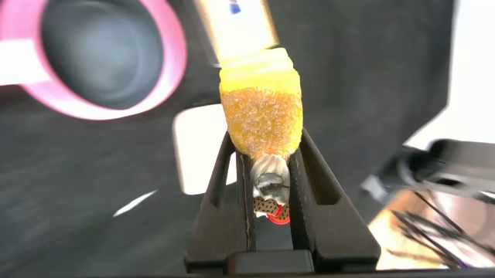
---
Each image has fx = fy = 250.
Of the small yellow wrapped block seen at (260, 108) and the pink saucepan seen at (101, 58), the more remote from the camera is the pink saucepan.
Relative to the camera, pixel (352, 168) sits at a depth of 427 mm.
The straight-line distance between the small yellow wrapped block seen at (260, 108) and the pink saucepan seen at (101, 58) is 165 mm.
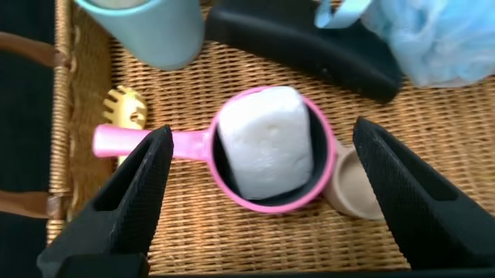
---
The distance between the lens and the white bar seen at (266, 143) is 170 mm.
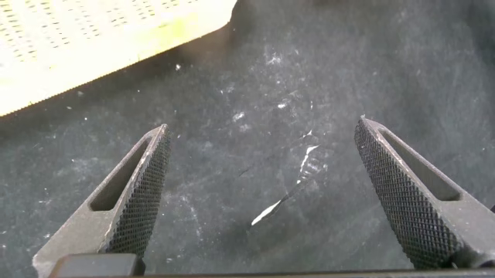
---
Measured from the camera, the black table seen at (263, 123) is 299 mm away.
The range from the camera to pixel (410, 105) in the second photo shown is 239 mm.
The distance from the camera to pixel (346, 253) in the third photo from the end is 61 mm.
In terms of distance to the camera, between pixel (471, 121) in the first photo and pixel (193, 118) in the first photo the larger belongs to pixel (471, 121) in the first photo.
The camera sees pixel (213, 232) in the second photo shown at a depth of 218 mm.
